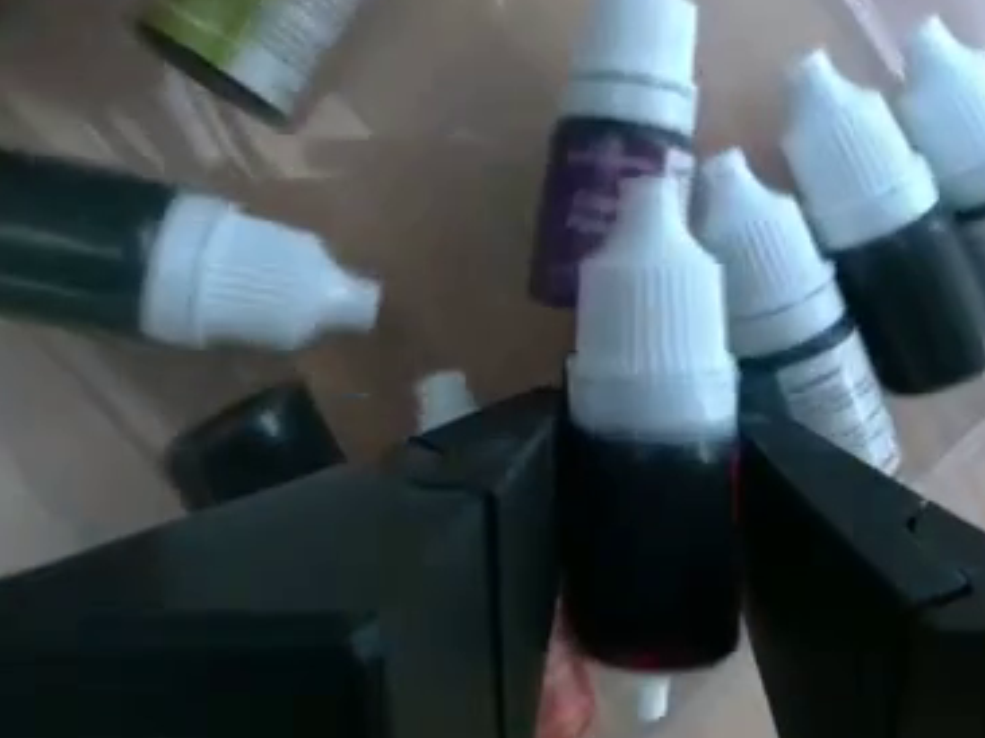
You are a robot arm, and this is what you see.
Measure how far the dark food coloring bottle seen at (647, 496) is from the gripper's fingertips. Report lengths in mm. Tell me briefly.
Close to 21 mm.
